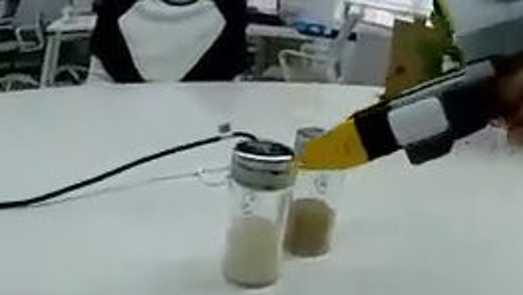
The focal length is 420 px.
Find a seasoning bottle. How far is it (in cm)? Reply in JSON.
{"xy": [259, 164], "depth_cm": 32.2}
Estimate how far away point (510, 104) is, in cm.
21.0
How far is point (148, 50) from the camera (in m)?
1.102
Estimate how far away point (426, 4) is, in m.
3.034
